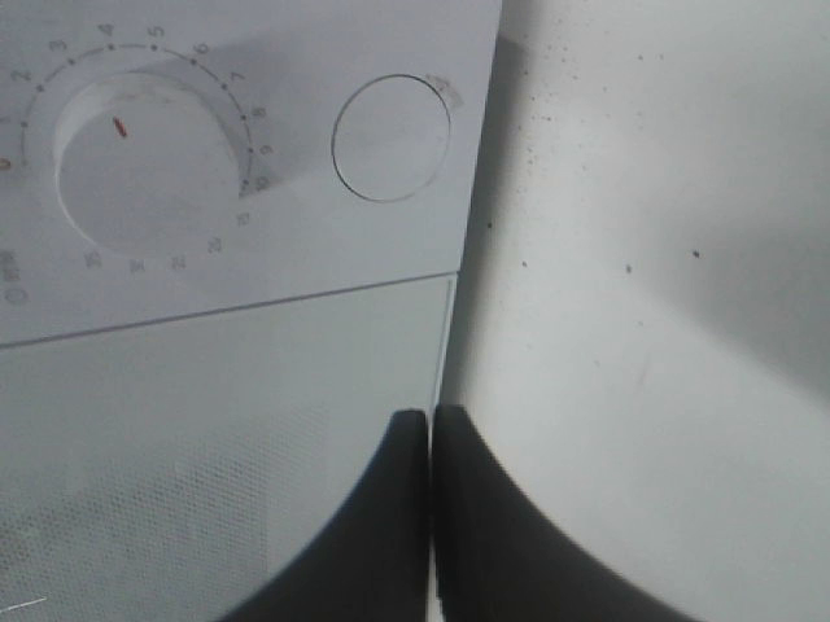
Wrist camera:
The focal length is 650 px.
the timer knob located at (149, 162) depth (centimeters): 13.4
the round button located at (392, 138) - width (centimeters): 3.2
